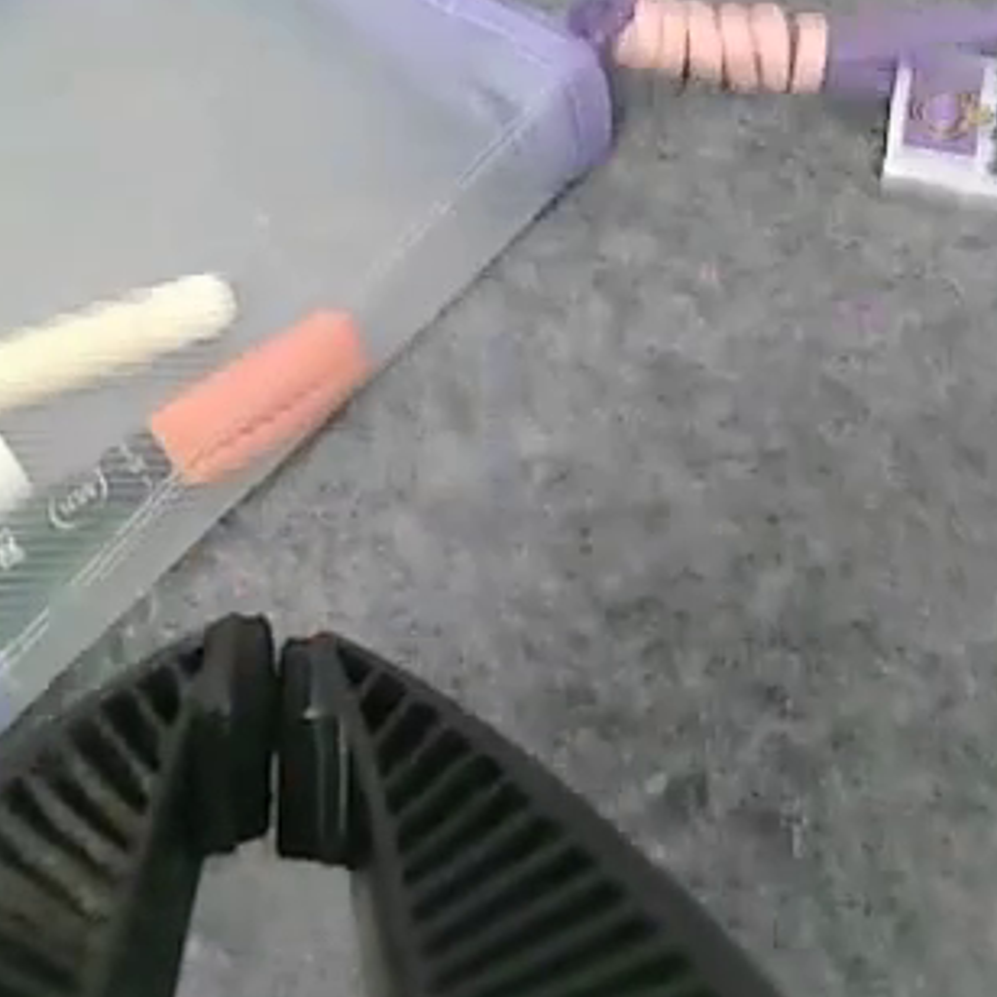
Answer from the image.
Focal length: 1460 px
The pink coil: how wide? 1.6 centimetres.
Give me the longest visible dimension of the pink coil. 4.2 centimetres.
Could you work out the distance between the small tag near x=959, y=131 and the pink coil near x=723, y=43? 5.1 centimetres.
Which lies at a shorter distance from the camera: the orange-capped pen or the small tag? The orange-capped pen.
